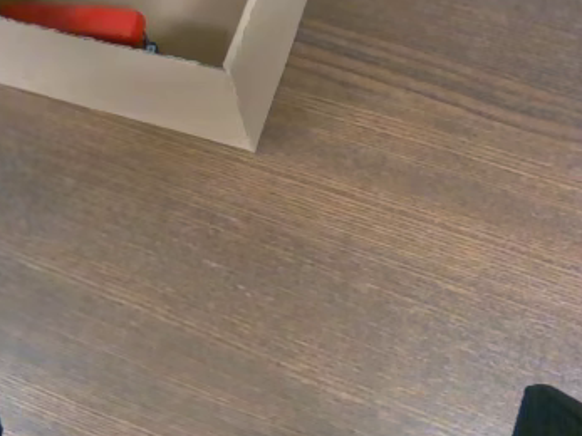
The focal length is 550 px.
distance camera point 91,111
I need it in cm. Answer: 34.3 centimeters
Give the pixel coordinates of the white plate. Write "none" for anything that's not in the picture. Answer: none
is point 175,225 closer than 20 centimeters to the camera Answer: No
